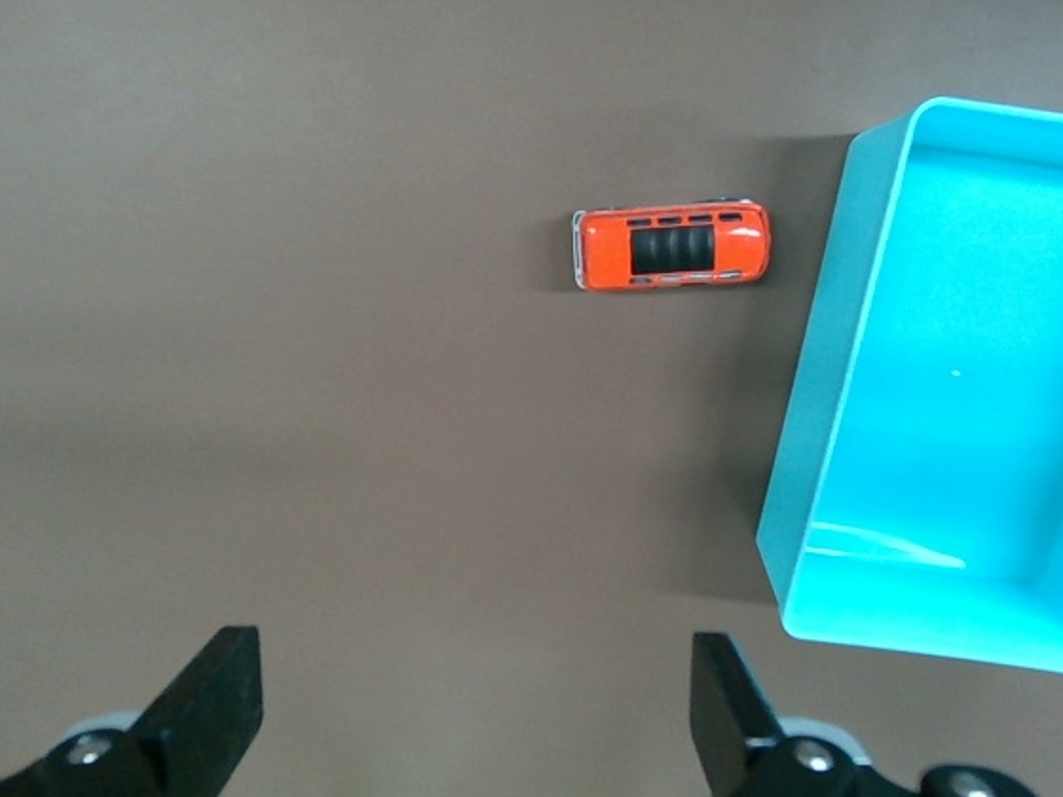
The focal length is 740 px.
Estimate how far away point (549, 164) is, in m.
0.479
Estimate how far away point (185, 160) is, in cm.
48.1
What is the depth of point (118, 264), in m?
0.499
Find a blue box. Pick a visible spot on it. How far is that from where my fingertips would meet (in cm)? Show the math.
Where the fingertips would meet: pixel (482, 648), depth ≈ 16.4 cm
Blue box: pixel (950, 509), depth ≈ 53.4 cm
Ahead = object depth - fingertip depth = 53.4 - 16.4 = 37.0 cm
Right of the fingertips ≈ 31.8 cm
Down from the fingertips ≈ 3.5 cm
Straight-line distance = √(ahead² + right² + down²) = √(37.0² + 31.8² + 3.5²) = 48.9 cm
